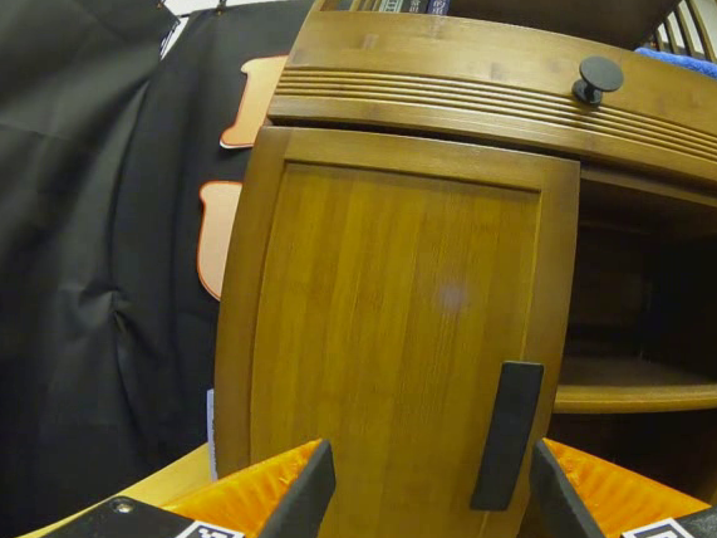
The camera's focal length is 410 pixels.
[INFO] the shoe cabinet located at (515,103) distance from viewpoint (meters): 0.273
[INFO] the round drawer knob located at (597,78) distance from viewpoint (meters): 0.231
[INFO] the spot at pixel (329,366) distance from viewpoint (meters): 0.293
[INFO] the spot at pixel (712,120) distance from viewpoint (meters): 0.242
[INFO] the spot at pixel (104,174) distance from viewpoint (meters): 0.827
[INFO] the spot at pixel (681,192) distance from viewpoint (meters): 0.264
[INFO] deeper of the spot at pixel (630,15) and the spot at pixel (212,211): spot at pixel (212,211)
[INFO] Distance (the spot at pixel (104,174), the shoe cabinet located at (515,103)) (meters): 0.945
